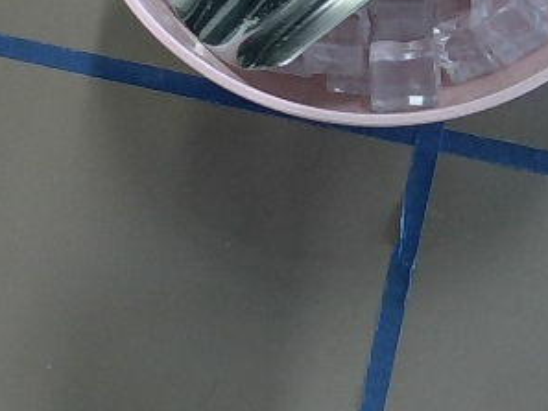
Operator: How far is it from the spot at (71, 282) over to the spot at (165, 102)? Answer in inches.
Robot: Looks like 3.4 inches.
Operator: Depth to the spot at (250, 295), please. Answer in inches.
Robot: Approximately 14.1 inches.
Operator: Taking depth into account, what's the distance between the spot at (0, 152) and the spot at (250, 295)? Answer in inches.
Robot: Around 4.9 inches, point to point.
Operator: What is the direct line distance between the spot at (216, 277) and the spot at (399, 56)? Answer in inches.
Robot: I get 4.7 inches.
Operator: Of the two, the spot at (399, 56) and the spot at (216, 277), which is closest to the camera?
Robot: The spot at (399, 56) is closer to the camera.
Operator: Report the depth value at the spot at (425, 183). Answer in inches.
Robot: 14.1 inches, roughly.
